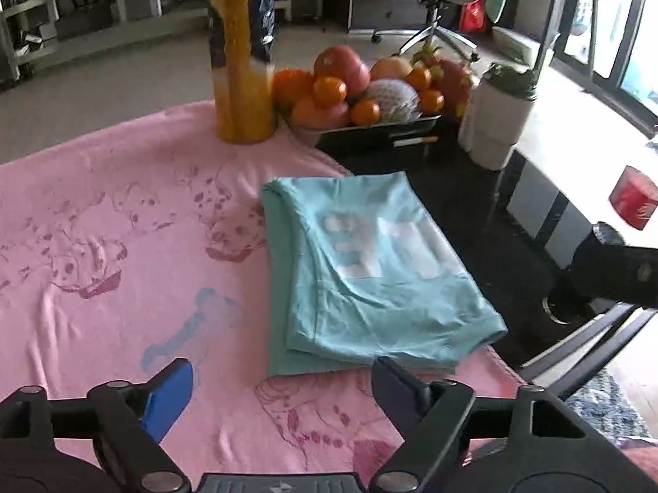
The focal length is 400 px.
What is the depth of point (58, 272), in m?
0.394
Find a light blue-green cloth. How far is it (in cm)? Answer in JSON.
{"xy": [367, 279], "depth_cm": 39.3}
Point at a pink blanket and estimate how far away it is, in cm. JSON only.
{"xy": [100, 257], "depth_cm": 40.9}
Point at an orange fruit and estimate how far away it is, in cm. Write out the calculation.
Position in the image: (328, 92)
Edges: (311, 92), (347, 92)
Span in the image = 347 - 311 = 36 px
Real span ≈ 4.7 cm
Distance = focal length × real span / span in the image = 400 × 4.7 / 36 = 52.2 cm
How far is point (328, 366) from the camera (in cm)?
32.8
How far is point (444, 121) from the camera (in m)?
0.575
